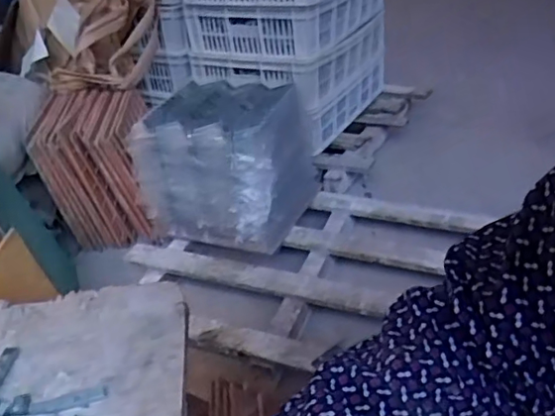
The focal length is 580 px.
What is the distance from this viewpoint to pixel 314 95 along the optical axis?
1.582 m

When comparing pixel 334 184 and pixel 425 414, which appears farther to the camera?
pixel 334 184

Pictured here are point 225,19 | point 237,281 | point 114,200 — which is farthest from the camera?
point 225,19

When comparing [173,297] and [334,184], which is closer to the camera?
[173,297]

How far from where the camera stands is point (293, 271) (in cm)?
127.7

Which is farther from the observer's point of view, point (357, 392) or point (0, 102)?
point (0, 102)

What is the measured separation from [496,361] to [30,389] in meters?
0.411

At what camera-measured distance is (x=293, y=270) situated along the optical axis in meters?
1.280

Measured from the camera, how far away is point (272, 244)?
1330mm

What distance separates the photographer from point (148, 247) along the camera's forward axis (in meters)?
1.395

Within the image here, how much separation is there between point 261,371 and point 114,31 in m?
1.131

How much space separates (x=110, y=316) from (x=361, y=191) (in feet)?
3.610

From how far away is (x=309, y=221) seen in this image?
1.479m

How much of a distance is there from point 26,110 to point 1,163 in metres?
0.273

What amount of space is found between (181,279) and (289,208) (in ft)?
0.985

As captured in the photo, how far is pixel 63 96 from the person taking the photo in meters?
1.660

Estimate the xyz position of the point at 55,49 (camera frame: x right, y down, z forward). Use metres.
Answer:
(-0.691, -0.494, 1.815)

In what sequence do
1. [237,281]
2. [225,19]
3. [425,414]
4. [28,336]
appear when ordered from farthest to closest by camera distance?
[225,19] → [237,281] → [28,336] → [425,414]

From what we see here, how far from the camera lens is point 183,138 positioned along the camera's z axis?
120.8 centimetres

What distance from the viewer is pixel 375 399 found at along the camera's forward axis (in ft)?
1.127

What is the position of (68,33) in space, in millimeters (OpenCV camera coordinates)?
(-646, -542, 1809)

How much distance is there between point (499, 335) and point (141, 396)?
1.060 ft

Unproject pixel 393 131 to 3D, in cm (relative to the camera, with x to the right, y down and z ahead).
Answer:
(36.4, -24.0, 182.7)
